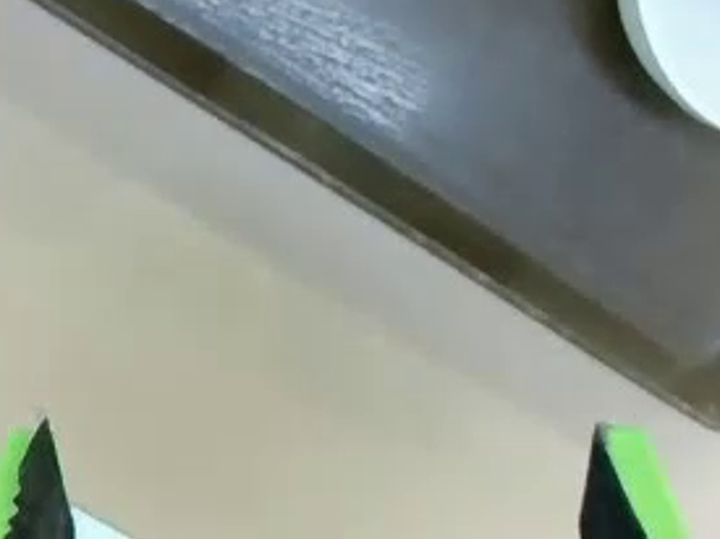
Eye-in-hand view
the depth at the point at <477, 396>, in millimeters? 381 mm
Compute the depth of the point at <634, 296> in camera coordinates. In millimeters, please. 382 mm
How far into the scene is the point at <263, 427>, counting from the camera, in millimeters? 365 mm
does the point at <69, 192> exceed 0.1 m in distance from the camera yes
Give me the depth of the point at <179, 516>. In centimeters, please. 36.6 cm
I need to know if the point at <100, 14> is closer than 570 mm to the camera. yes
